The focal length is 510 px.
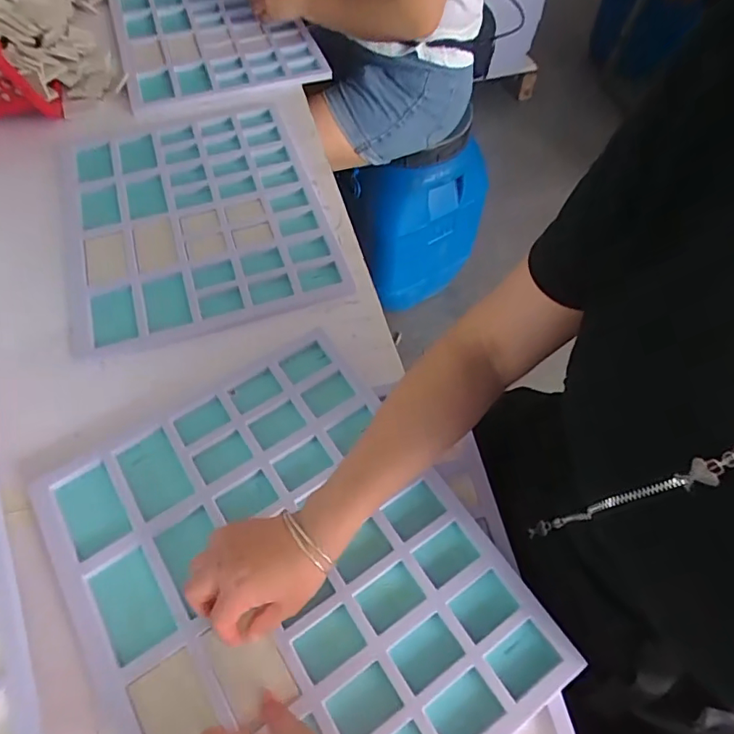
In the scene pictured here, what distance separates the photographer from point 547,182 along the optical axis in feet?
6.244

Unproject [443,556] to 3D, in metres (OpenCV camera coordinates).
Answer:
(0.074, 0.182, 0.491)

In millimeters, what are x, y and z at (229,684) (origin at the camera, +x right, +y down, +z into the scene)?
(-115, 266, 428)

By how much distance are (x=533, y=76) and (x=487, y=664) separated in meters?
2.032

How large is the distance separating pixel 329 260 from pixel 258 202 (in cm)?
14.9

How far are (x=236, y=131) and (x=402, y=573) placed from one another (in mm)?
692

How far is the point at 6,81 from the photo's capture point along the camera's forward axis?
0.749 m

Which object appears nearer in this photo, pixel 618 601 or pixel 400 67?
pixel 618 601

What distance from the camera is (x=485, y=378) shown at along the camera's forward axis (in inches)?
16.72

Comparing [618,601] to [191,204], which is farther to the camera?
[191,204]

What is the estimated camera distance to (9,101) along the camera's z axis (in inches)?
30.70

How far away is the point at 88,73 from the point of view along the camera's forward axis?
86.2 cm

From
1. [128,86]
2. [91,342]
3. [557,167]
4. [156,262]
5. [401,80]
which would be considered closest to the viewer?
[91,342]

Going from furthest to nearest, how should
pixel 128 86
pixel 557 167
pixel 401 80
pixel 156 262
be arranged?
pixel 557 167 > pixel 401 80 > pixel 128 86 > pixel 156 262

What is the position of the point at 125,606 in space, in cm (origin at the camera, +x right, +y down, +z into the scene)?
(-21.6, 21.5, 45.9)

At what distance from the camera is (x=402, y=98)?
37.76 inches

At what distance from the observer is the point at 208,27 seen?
936 millimetres

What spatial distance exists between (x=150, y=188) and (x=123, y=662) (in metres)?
0.604

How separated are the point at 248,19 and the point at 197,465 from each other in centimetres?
85.2

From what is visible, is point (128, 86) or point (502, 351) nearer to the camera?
point (502, 351)

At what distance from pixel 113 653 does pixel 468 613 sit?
310 mm

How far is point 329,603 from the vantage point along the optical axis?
461 mm

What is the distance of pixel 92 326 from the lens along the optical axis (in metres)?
0.618
